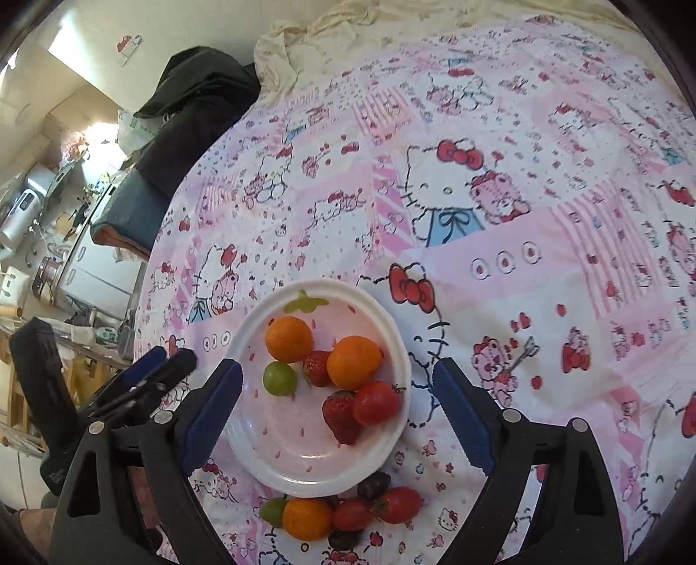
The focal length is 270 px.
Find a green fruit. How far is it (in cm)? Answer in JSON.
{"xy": [279, 375], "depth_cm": 23.0}
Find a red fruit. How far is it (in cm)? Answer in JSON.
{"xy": [351, 516], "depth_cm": 14.5}
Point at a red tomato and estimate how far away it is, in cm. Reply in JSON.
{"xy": [378, 403], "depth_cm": 16.7}
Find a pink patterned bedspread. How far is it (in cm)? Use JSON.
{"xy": [501, 181], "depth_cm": 19.5}
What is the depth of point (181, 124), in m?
0.63
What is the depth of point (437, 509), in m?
0.13
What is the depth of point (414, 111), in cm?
29.1
